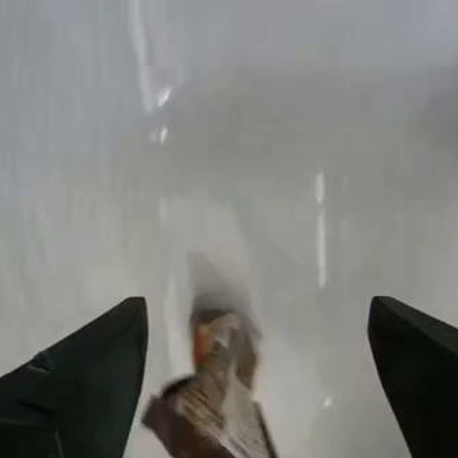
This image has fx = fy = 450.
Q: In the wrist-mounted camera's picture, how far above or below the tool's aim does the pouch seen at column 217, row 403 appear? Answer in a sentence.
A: The tool-frame vertical offset from the gripper line to the pouch seen at column 217, row 403 comes out to 8.5 cm down.
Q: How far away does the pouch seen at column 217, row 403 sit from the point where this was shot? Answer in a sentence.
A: The image puts the pouch seen at column 217, row 403 at a depth of 20.5 cm.
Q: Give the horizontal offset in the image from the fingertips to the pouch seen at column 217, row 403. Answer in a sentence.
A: The arm's lateral step to align the jaws with the pouch seen at column 217, row 403 is 1.5 cm left.
